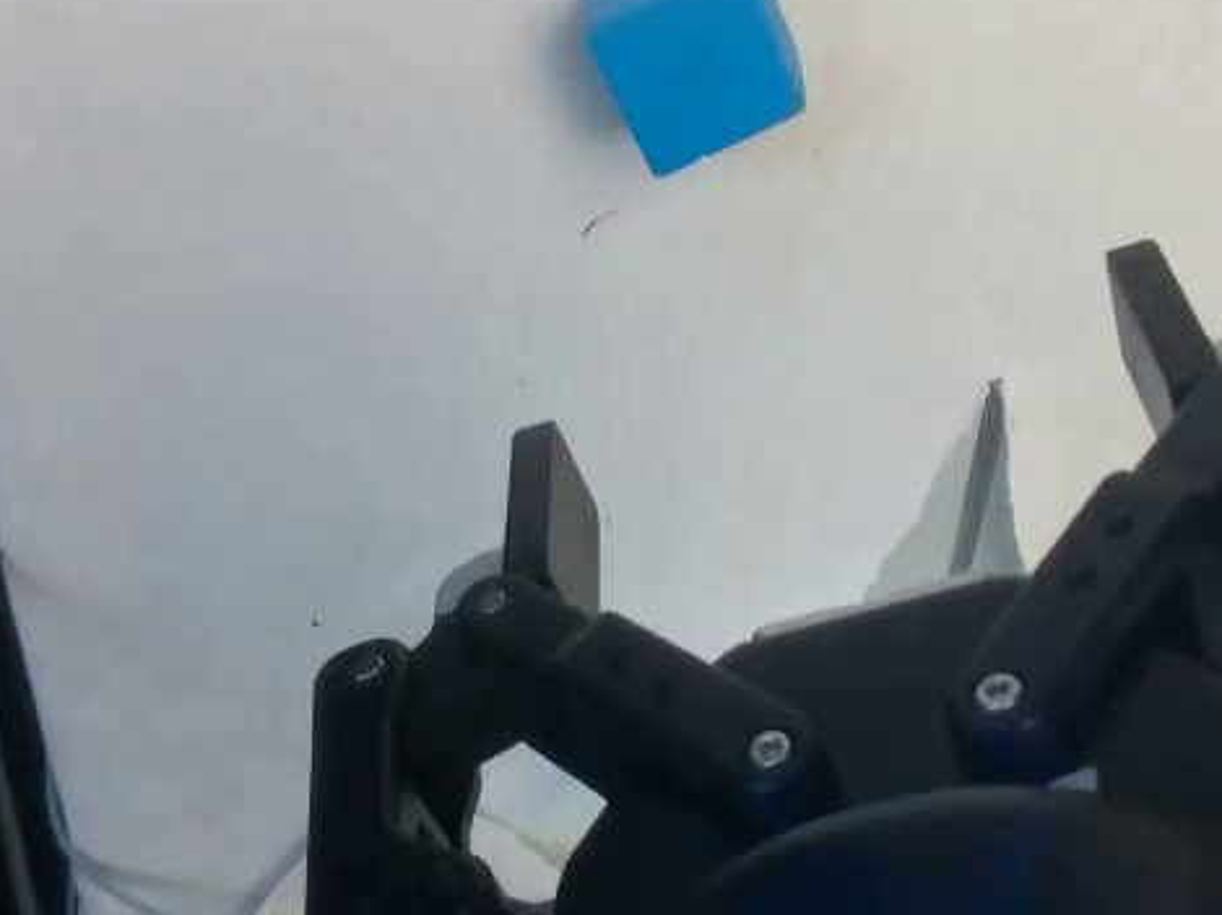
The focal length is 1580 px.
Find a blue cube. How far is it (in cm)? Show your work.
Position in the image: (687, 32)
Endpoints: (609, 83), (776, 5)
Size in the image = √((776 − 609)² + (83 − 5)²) = 184 px
Physical size ≈ 5.2 cm
Distance = focal length × physical size / size in the image = 1580 × 5.2 / 184 = 44.7 cm
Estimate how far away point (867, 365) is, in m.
0.572
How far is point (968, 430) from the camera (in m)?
0.587
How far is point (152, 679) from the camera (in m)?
0.675
